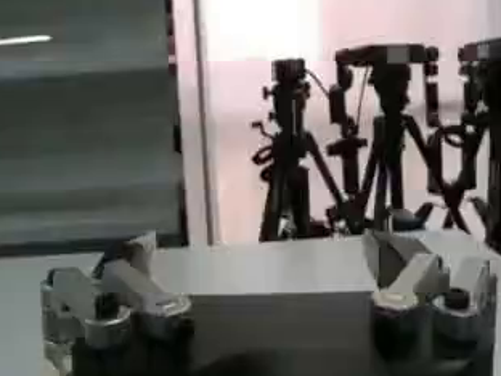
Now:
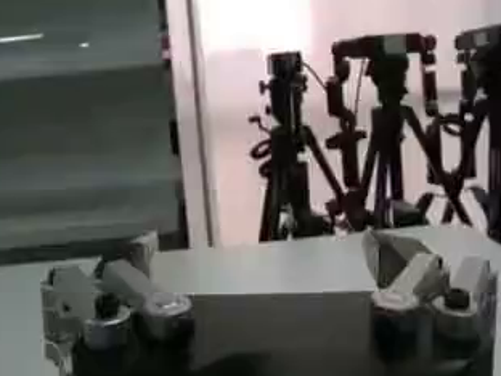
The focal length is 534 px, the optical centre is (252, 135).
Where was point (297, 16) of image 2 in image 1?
[304, 25]
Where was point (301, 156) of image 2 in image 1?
[302, 162]
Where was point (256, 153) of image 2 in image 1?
[257, 158]
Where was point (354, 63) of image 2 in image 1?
[356, 72]
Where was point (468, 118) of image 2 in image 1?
[469, 129]
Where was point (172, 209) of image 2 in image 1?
[172, 211]
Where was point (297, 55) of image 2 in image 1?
[301, 62]
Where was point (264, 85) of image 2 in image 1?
[267, 91]
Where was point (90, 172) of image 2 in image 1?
[94, 173]
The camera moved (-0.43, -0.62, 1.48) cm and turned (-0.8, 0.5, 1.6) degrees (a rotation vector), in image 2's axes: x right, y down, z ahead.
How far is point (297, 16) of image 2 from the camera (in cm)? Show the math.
In image 1: (304, 25)
Lens distortion: small
Without the rotation = (304, 25) rotated by (0.8, -0.5, -1.6) degrees = (296, 16)
Parallax in x = 296 - 297 = -1 px, too small to triangulate
Depth ~ 169.4 cm
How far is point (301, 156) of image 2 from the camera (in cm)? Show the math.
In image 1: (302, 162)
Lens distortion: small
Without the rotation = (302, 162) rotated by (0.8, -0.5, -1.6) degrees = (298, 153)
Parallax in x = 298 - 301 = -3 px, too small to triangulate
Depth ~ 119.6 cm
